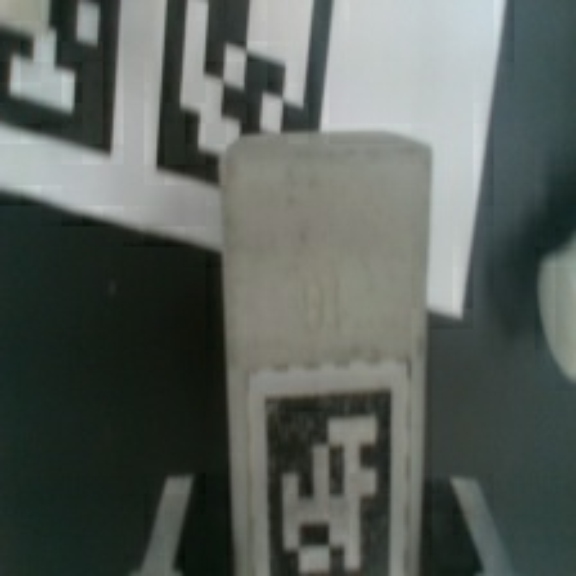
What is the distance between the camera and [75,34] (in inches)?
4.67

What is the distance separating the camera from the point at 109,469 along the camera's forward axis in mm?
133

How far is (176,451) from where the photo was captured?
0.436 feet

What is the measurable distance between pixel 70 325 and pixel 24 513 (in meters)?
0.040

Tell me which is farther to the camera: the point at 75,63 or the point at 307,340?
the point at 75,63

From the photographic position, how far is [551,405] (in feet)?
0.443

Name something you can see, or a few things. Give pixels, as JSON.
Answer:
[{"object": "leg", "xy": [322, 284]}]

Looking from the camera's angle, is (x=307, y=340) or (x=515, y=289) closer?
(x=307, y=340)

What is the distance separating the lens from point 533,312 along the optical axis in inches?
5.18

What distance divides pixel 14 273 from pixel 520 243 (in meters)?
0.158

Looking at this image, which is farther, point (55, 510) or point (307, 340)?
point (55, 510)

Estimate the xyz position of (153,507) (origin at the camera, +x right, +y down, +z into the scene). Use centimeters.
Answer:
(-4.6, 4.2, 13.5)

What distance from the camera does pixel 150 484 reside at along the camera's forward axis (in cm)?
13.4

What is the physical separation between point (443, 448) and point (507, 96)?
0.216ft

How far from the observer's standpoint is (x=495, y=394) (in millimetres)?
134

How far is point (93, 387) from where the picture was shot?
130 mm

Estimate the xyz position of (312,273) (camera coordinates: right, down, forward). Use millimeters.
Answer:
(3, -1, 62)

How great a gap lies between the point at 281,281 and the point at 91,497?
104mm
